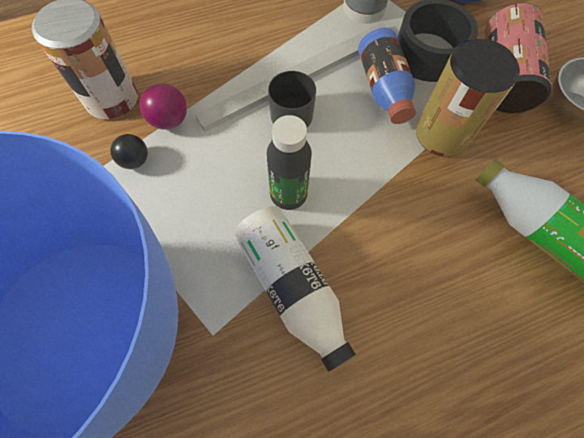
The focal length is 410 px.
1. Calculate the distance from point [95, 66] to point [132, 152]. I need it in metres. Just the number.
0.094
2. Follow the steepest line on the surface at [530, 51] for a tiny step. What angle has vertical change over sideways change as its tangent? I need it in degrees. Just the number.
2
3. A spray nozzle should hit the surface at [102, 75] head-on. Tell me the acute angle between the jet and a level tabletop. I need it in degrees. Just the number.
0
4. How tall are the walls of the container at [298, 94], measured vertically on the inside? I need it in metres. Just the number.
0.045
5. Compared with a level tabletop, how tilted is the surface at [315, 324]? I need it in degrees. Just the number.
28
